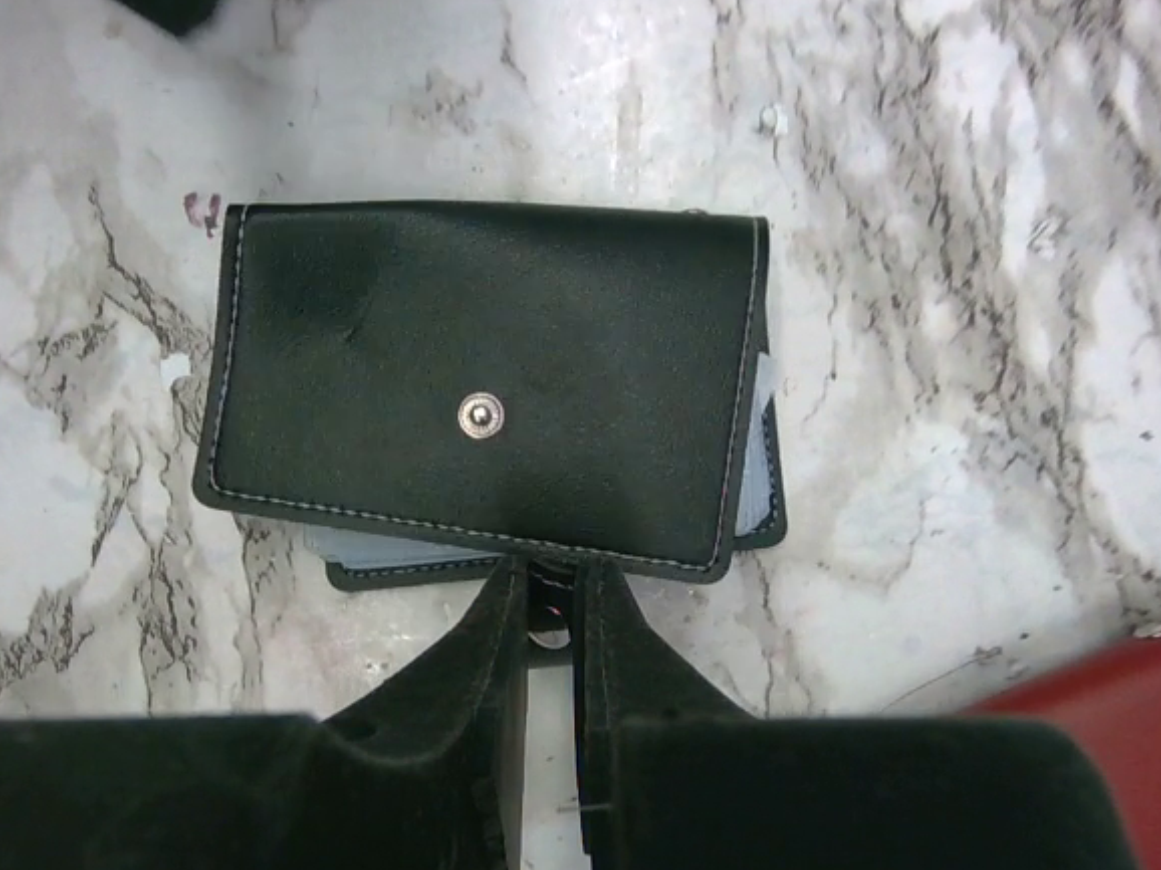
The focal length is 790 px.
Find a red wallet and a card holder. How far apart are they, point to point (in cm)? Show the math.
Red wallet: at (1147, 706), depth ≈ 16.5 cm
Card holder: at (460, 380), depth ≈ 15.1 cm
Gap in the image plane ≈ 15.8 cm
Depth gap = 16.5 - 15.1 = 1.4 cm
Total distance = sqrt(gap in the image plane^2 + depth gap^2) = sqrt(15.8^2 + 1.4^2) = 15.9 cm
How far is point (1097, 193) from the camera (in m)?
0.181
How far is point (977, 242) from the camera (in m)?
0.181
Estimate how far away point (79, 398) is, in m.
0.177
